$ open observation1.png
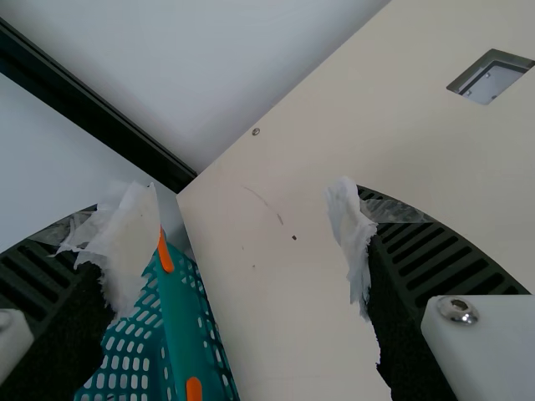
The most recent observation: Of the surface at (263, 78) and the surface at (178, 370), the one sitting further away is the surface at (263, 78).
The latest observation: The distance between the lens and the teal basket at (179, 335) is 306mm.
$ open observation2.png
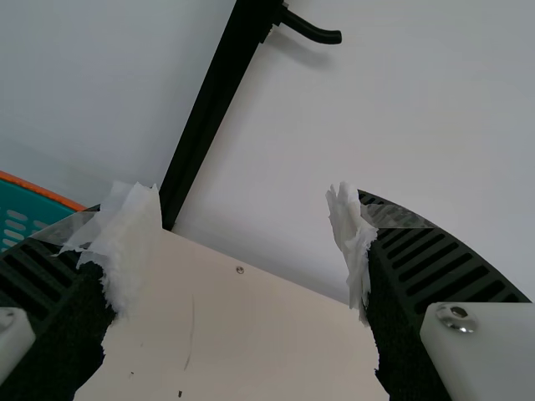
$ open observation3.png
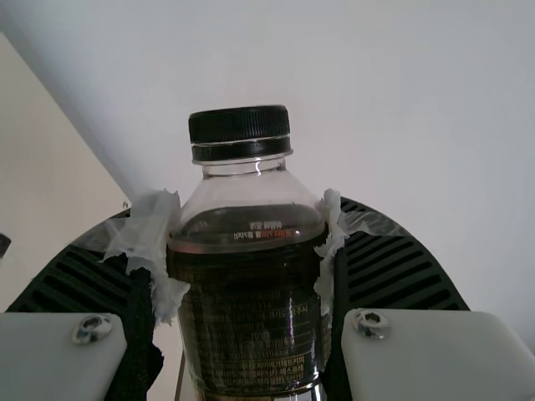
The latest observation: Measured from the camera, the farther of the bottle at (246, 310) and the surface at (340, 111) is the surface at (340, 111).
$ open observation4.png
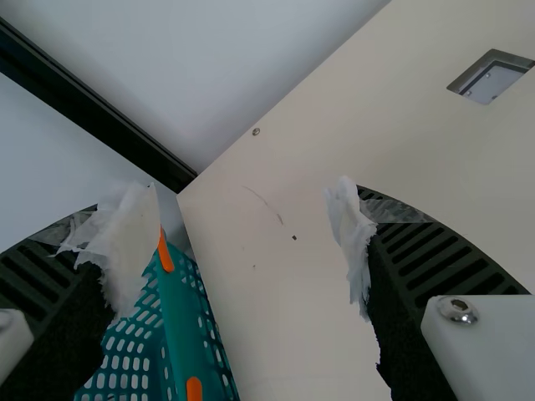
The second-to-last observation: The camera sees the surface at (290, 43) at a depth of 465mm.
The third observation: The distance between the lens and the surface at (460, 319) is 66mm.
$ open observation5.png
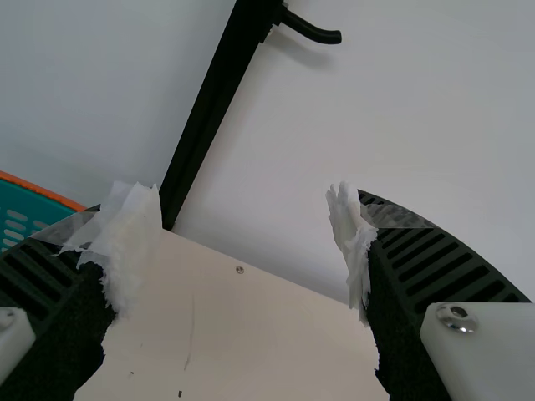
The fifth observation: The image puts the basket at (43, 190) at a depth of 438mm.
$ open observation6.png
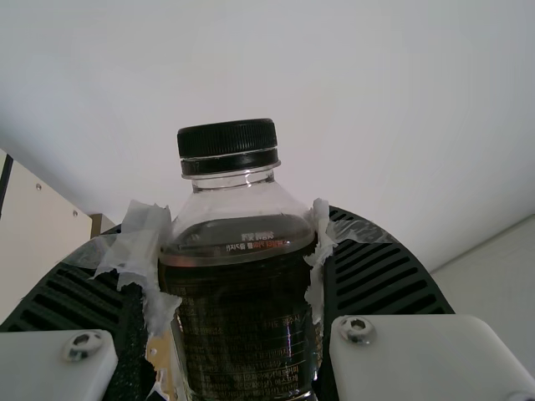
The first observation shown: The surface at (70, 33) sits 411mm from the camera.
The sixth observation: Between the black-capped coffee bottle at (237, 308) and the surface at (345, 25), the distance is 504mm.
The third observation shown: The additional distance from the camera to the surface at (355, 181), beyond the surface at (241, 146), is 528mm.
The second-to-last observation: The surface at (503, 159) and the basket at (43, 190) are 663mm apart.
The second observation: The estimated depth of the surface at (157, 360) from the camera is 387mm.
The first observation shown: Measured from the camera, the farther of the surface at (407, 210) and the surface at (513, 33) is the surface at (513, 33).
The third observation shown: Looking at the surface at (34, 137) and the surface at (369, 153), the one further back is the surface at (369, 153).
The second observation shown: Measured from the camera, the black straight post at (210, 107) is 415mm away.
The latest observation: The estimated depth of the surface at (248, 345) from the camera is 99mm.
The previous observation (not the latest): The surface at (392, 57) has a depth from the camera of 418mm.
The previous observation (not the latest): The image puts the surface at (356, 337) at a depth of 558mm.
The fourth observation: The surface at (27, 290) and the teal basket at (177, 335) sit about 252mm from each other.
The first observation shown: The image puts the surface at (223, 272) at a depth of 405mm.
